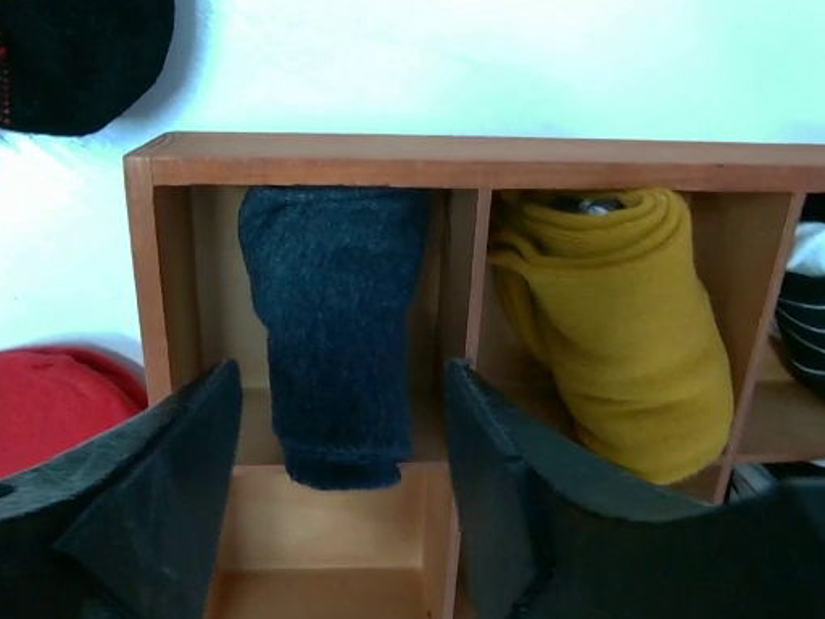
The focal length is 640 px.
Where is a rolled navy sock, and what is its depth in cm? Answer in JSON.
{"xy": [334, 316], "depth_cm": 16.2}
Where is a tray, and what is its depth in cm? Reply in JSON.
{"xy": [479, 162], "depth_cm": 15.2}
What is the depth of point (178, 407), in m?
0.11
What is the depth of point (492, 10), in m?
0.18
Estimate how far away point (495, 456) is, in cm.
8.9
